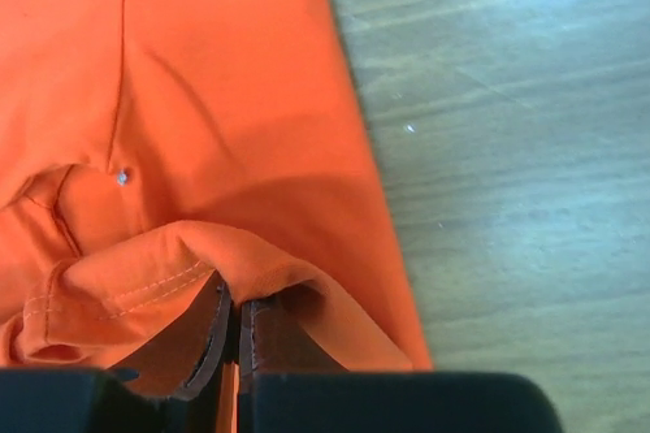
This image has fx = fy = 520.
do i go right to grab the cloth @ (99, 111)?
A. No B. Yes
Answer:
A
remaining gripper advance to the cloth?
A. 39 mm B. 62 mm C. 16 mm D. 25 mm
Answer:
B
